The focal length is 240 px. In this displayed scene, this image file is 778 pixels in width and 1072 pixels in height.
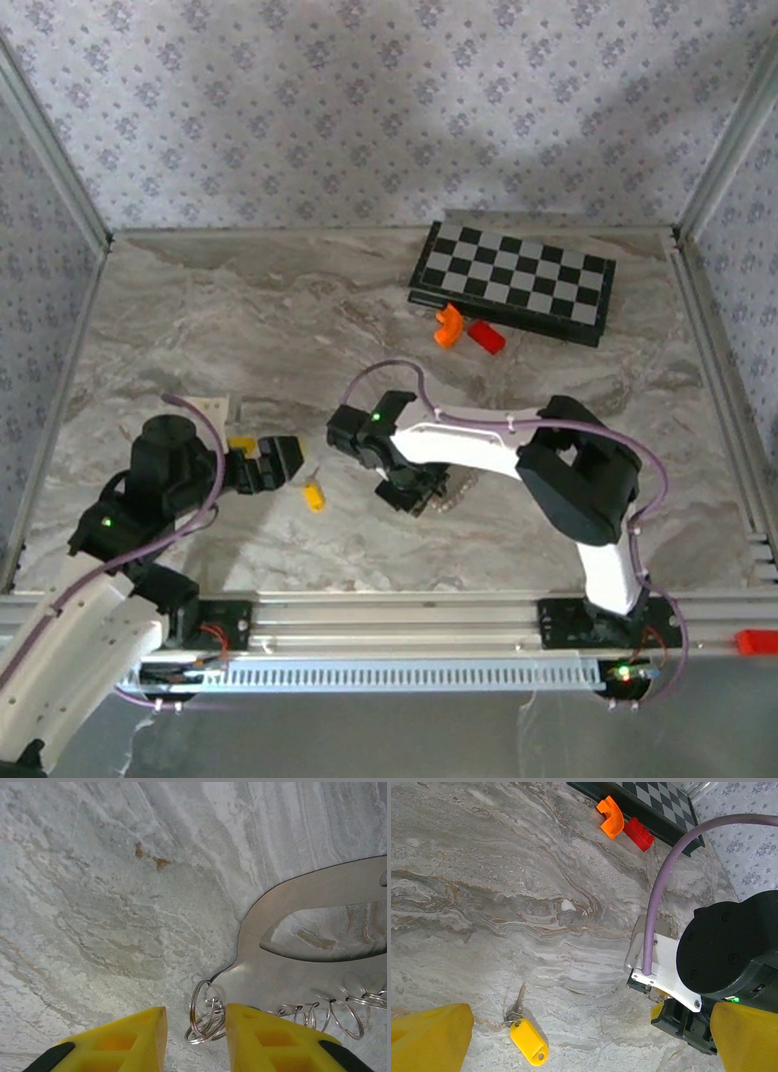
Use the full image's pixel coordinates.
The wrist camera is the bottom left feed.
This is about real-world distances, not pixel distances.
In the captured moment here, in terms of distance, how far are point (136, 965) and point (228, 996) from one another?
0.05 meters

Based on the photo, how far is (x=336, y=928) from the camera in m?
0.10

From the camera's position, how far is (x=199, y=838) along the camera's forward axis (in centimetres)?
7.2

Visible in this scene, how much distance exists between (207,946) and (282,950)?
0.04 meters

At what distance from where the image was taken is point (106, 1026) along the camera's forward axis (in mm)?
74

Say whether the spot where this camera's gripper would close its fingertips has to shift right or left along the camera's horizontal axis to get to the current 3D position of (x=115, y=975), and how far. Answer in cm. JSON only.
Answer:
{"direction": "left", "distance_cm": 3.3}

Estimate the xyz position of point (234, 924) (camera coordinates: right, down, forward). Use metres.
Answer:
(0.016, -0.001, 0.093)

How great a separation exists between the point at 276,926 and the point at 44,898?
8.5cm

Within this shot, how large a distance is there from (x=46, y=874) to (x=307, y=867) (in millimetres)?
86

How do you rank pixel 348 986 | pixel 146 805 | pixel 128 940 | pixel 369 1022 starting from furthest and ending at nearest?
pixel 369 1022 > pixel 348 986 > pixel 128 940 > pixel 146 805

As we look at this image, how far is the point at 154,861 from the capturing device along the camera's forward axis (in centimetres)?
7.4

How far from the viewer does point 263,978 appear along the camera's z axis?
0.11 meters

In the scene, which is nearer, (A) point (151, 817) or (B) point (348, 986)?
(A) point (151, 817)

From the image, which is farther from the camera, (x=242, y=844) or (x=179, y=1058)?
(x=179, y=1058)

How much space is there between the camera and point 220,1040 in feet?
0.45

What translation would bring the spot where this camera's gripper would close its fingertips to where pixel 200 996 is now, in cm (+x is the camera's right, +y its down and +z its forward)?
(0.2, -0.2, 1.9)

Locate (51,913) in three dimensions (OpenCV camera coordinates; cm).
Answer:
(-4.7, -0.4, 7.6)

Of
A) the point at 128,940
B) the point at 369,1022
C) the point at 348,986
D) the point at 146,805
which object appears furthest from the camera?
the point at 369,1022

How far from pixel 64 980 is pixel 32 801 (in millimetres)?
63

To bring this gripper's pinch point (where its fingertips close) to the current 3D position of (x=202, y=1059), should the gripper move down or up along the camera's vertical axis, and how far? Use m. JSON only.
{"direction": "down", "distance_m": 0.046}

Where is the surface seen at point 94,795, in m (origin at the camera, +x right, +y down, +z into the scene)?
(-0.026, -0.035, 0.061)

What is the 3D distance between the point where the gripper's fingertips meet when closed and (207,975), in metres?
0.02

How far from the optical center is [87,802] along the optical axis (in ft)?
0.20

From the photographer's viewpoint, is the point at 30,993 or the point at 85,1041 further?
the point at 30,993

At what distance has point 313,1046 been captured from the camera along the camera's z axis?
6.1cm

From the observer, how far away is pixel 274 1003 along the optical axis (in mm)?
126

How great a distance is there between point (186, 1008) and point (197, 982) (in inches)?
0.70
